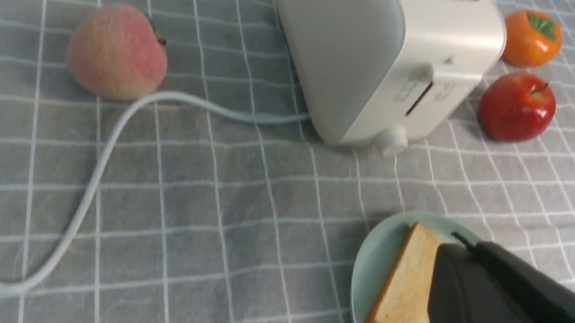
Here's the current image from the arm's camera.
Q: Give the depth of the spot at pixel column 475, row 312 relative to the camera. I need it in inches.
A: 3.5 inches
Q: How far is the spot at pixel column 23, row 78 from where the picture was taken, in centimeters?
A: 38.9 centimeters
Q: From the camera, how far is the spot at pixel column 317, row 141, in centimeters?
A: 46.7 centimeters
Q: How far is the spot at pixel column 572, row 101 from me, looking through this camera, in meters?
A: 0.684 meters
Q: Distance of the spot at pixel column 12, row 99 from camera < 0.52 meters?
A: yes
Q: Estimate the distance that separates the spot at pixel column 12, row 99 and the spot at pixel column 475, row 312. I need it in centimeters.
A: 39.0 centimeters
